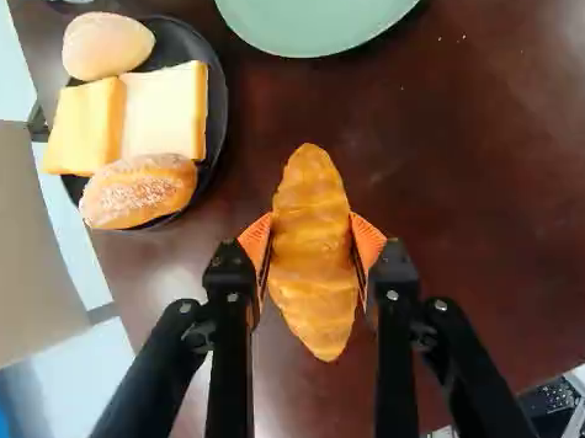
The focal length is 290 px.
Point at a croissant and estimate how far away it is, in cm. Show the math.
Location: (312, 279)
Edges: (298, 148), (320, 358)
Size in pixels = √((320 − 298)² + (358 − 148)²) = 211 px
Real size ≈ 13.4 cm
Depth = focal length × real size ÷ size in pixels = 290 × 13.4 ÷ 211 = 18.4 cm
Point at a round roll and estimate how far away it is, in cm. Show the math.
Location: (136, 190)
Edges: (80, 208), (196, 170)
Size in pixels = √((196 − 80)² + (208 − 170)²) = 122 px
Real size ≈ 12.0 cm
Depth = focal length × real size ÷ size in pixels = 290 × 12.0 ÷ 122 = 28.5 cm
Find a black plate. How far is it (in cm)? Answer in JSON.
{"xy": [180, 44], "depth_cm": 34.0}
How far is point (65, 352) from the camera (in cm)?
130.8
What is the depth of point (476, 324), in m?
0.24
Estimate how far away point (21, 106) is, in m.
1.54
